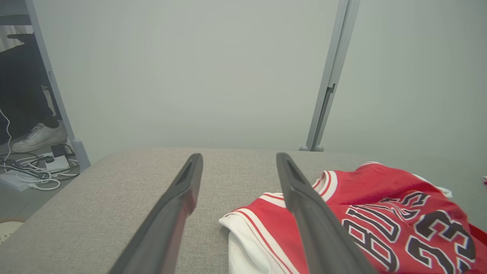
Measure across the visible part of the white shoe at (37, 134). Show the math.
Physical size ≈ 14.0 cm
Edges: (35, 126), (41, 147)
Size in the image = √((41 - 35)² + (147 - 126)²) = 22 px
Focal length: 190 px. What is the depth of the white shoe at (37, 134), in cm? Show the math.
Depth = focal length · physical size / size in the image = 190 · 14.0 / 22 = 120.9 cm
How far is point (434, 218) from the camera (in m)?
0.207
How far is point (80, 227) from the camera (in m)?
0.255
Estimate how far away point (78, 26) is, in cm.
56.8
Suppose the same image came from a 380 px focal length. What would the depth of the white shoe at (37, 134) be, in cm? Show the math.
Depth = focal length · physical size / size in the image = 380 · 14.0 / 22 = 241.8 cm
